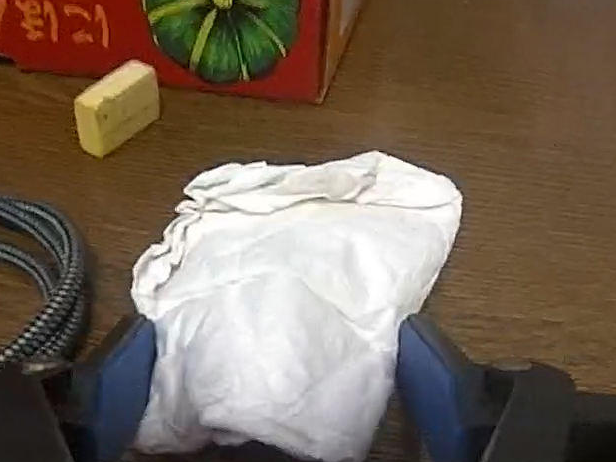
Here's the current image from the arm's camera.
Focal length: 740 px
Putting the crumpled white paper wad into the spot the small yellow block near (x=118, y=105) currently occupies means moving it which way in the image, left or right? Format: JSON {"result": "left"}
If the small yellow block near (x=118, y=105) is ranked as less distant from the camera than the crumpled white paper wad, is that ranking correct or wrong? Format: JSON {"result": "wrong"}
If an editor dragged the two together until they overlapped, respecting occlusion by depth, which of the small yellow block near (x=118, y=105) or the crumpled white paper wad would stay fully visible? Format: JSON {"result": "the crumpled white paper wad"}
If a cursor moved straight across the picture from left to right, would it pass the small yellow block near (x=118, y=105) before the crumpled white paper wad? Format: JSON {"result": "yes"}
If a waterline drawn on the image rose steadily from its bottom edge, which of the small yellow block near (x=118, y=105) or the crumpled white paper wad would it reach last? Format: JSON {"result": "the small yellow block"}
